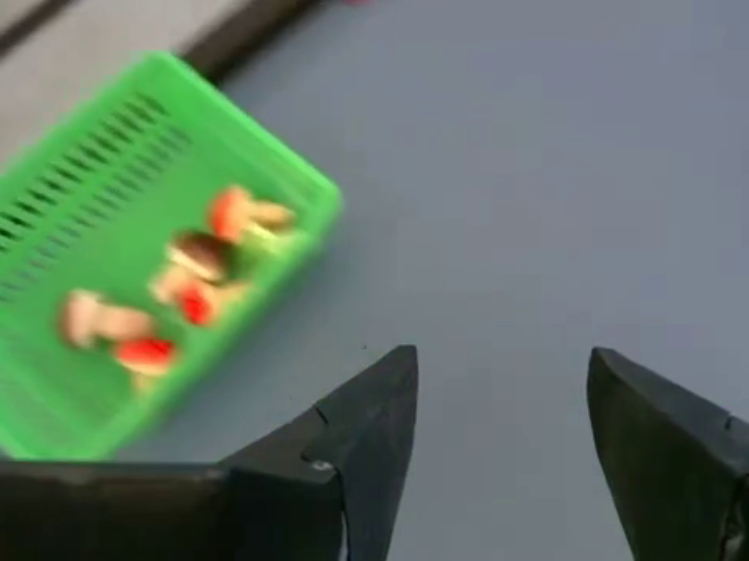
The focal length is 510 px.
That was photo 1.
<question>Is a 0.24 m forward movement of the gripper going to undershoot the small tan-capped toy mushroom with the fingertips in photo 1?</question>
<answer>Nope</answer>
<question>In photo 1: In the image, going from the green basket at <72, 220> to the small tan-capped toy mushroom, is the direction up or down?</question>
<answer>Down</answer>
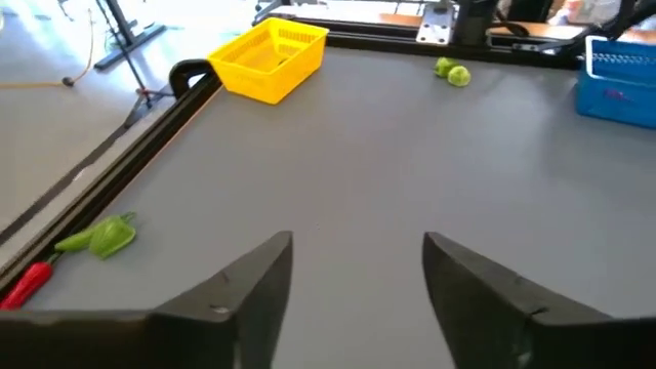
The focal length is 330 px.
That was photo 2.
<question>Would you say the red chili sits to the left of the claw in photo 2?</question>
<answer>Yep</answer>
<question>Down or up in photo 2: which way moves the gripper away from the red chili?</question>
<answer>Up</answer>
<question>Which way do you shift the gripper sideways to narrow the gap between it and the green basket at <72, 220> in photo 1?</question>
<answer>Left</answer>
